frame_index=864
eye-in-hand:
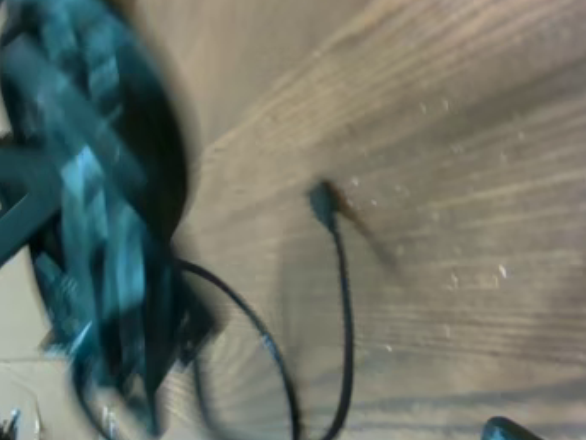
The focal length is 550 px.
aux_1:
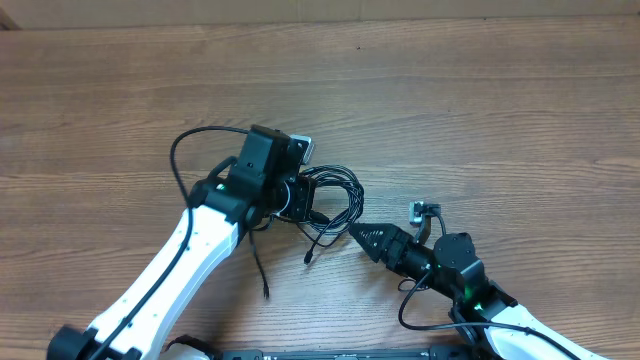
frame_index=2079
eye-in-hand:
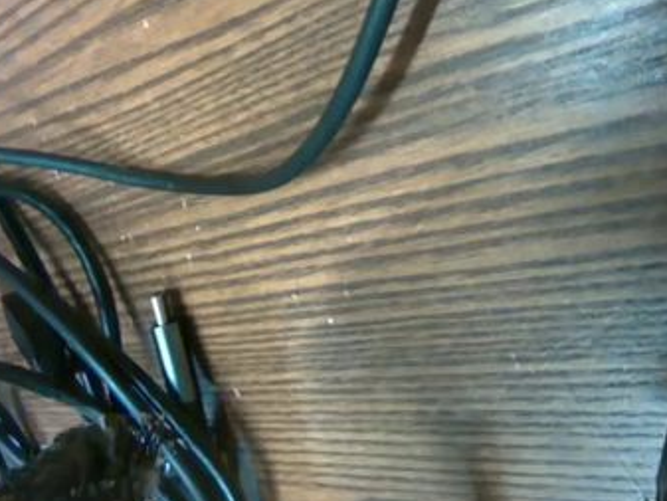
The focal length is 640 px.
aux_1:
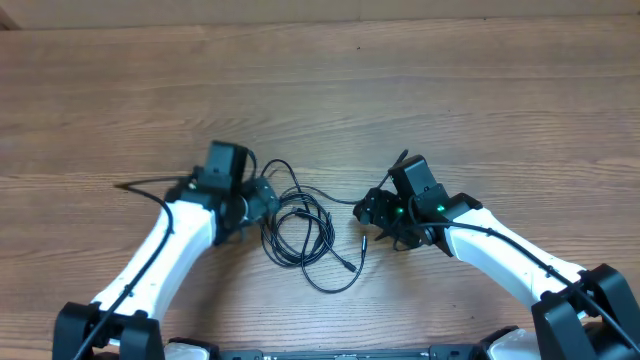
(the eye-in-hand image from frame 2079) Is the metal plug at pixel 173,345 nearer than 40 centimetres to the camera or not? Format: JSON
{"result": true}
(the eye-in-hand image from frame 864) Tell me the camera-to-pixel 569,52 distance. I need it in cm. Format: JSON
{"result_cm": 17.2}
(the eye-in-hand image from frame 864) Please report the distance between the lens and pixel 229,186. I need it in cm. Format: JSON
{"result_cm": 43.2}
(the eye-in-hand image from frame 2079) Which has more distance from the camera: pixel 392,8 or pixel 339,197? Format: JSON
{"result": "pixel 339,197"}
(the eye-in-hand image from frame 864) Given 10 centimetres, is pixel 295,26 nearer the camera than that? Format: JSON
{"result": false}
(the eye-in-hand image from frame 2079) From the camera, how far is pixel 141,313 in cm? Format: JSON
{"result_cm": 18.4}
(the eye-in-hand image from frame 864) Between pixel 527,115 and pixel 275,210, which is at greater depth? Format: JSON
{"result": "pixel 275,210"}
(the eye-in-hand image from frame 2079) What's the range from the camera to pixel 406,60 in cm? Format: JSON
{"result_cm": 11.1}
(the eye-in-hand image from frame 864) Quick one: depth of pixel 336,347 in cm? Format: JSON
{"result_cm": 27.3}
